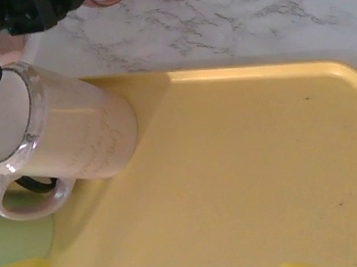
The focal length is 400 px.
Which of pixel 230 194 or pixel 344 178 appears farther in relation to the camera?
pixel 230 194

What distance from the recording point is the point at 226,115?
1.055 ft

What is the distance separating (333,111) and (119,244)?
8.38 inches

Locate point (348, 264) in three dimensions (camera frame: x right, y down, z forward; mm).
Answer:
(111, 86, 263)

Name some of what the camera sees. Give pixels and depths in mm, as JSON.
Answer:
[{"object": "pale pink mug", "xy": [56, 130], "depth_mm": 279}, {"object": "yellow tray", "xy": [263, 186], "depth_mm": 299}]

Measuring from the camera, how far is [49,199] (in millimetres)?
371

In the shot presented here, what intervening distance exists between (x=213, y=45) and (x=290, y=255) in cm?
17.8

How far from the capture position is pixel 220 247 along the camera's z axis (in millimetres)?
309

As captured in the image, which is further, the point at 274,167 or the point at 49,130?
the point at 274,167

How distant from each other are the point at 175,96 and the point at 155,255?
0.137m

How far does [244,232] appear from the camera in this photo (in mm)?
301

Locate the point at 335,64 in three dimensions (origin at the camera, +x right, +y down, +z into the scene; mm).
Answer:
(108, -48, 277)

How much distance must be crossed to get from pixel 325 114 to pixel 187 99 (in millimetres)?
113

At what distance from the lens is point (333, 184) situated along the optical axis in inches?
10.81

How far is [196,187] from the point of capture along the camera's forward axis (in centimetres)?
32.6

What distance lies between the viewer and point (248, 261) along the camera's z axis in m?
0.296

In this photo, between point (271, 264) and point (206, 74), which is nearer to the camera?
point (271, 264)

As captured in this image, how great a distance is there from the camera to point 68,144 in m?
0.293
